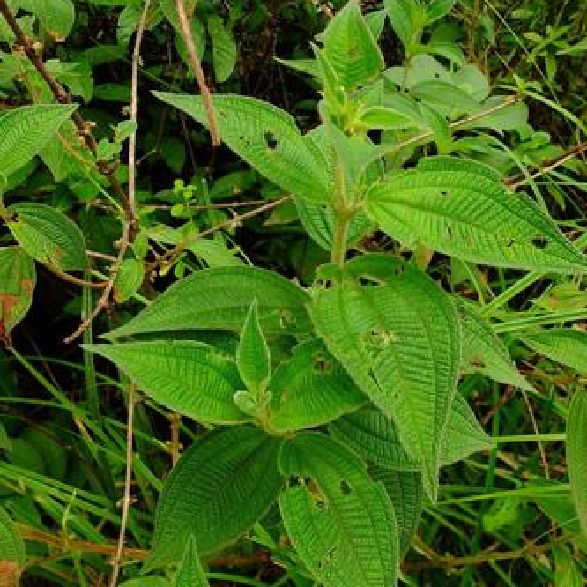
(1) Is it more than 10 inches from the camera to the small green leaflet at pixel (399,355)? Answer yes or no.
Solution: Yes
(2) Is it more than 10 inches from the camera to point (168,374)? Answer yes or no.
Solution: Yes
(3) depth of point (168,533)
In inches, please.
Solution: Approximately 24.1 inches
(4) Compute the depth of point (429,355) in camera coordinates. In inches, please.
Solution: Approximately 21.9 inches
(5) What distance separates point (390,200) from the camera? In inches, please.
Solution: Approximately 23.2 inches
